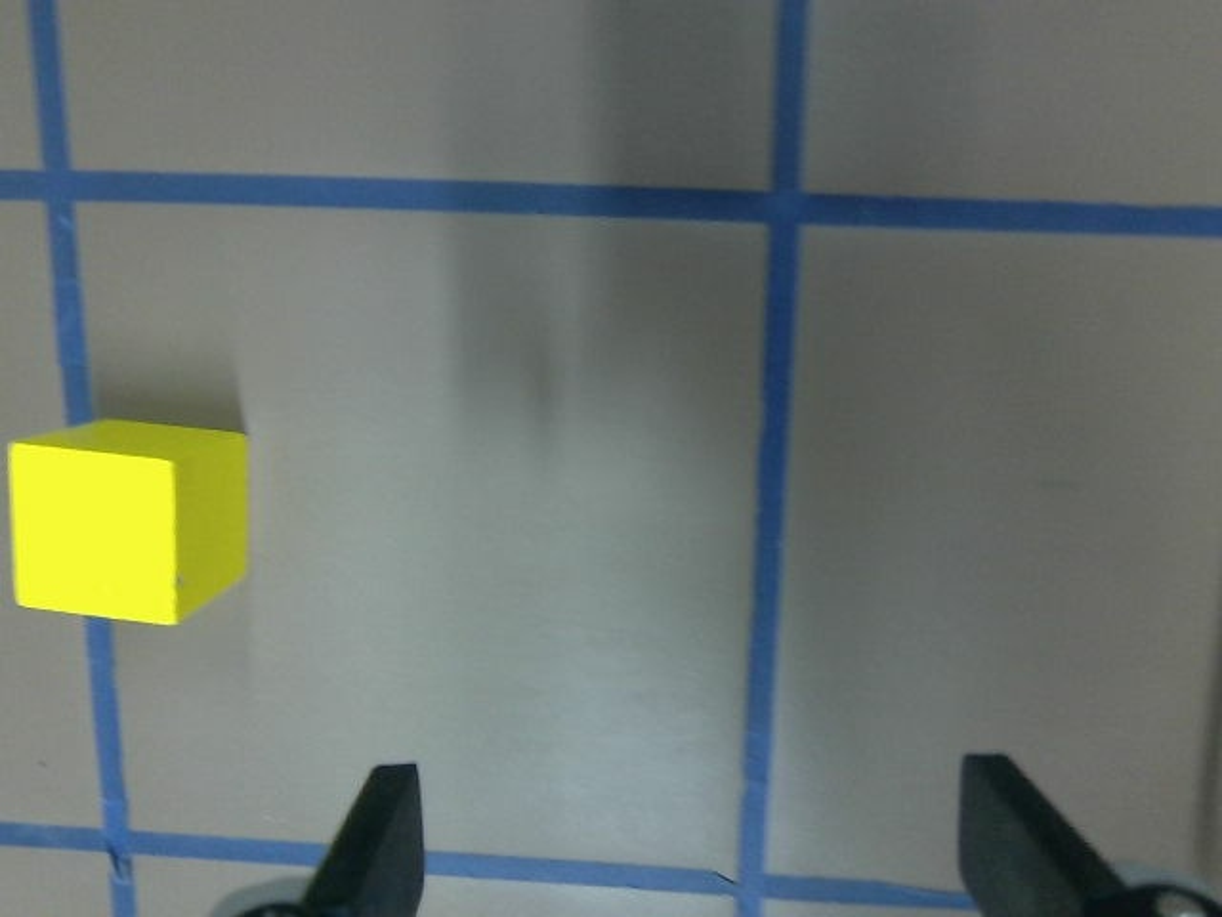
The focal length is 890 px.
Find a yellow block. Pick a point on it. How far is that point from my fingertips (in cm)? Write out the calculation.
Where the fingertips would meet: at (684, 779), depth ≈ 16.0 cm
Yellow block: at (128, 511), depth ≈ 27.5 cm
Ahead = object depth − fingertip depth = 27.5 − 16.0 = 11.5 cm
Right of the fingertips ≈ -16.4 cm
Down from the fingertips ≈ -4.2 cm
Straight-line distance = √(ahead² + right² + down²) = √(11.5² + (-16.4)² + (-4.2)²) = 20.5 cm
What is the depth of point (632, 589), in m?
0.306
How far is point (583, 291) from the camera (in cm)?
29.1
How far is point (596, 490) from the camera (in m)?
0.301
